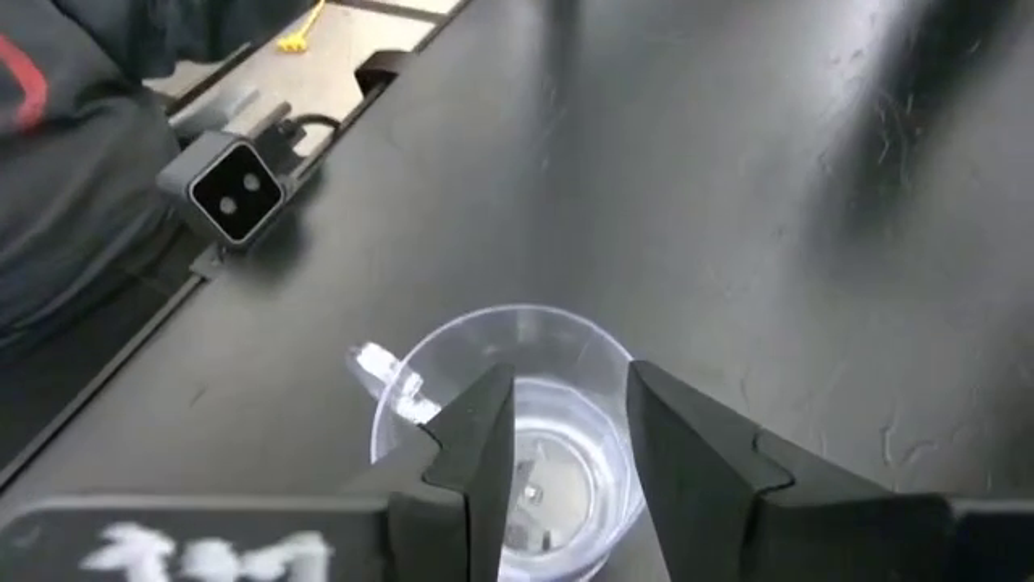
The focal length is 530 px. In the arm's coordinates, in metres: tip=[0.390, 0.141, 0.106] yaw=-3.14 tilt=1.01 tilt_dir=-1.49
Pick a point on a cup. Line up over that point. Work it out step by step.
Cup: at (575, 493)
Where the gripper would land: (583, 511)
Offset right in the picture: about -0.002 m
Offset up in the picture: about 0.006 m
Picture right, in the arm's axes = (cos(yaw), sin(yaw)) = (cos(-3.14), sin(-3.14)) = (-1.000, -0.002)
Picture up, in the arm's axes = (-sin(yaw), cos(yaw)) = (0.002, -1.000)
Move = offset right * picture right + offset up * picture up = -0.002 * (-1.000, -0.002) + 0.006 * (0.002, -1.000) = (0.002, -0.006) m
Target = tip + move = (0.390, 0.141) + (0.002, -0.006) = (0.392, 0.135) m
Length of the move = sqrt(0.002^2 + (-0.006)^2) = 0.006 m
Lined up to begin with (within 0.02 m)? 0.006 < 0.02, so yes
